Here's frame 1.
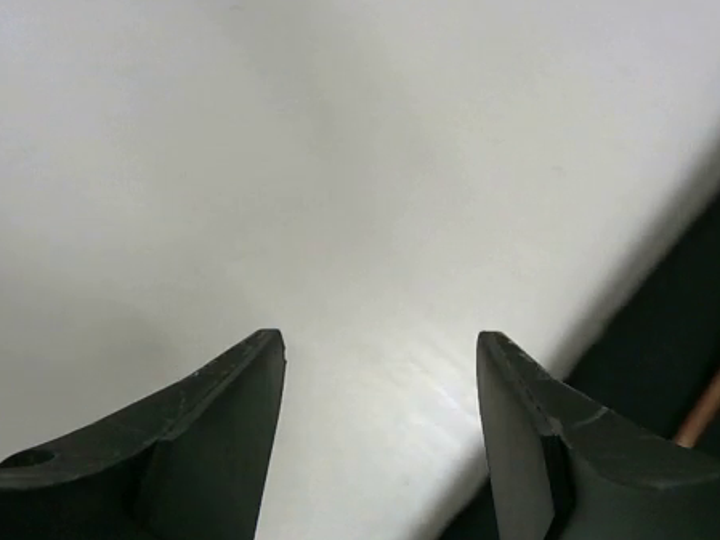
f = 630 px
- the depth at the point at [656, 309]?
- 26.2 cm.
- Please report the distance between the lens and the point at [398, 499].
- 24.4 cm.
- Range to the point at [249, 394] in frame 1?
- 11.8 cm.
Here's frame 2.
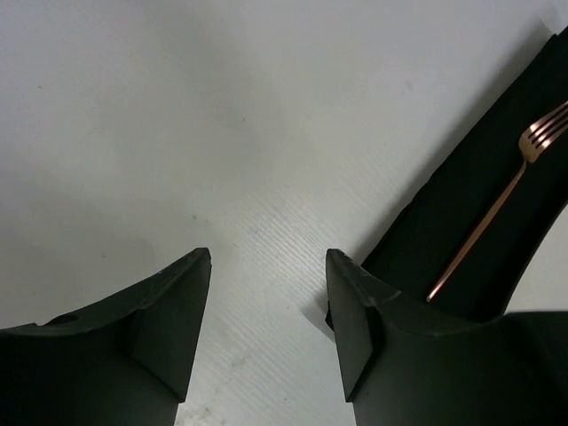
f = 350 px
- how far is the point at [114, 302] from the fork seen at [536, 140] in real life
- 33.0 cm.
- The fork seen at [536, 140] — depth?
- 28.4 cm.
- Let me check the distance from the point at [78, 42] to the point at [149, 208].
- 10.3 cm.
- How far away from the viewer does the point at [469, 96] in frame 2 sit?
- 28.7 cm.
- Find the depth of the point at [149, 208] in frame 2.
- 20.6 cm.
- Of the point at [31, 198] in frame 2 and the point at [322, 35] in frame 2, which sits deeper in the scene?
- The point at [322, 35] in frame 2.
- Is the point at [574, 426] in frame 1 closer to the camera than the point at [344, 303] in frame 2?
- Yes.
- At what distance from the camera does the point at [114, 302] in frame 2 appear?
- 8.7 cm.
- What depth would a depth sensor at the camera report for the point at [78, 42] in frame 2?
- 19.7 cm.
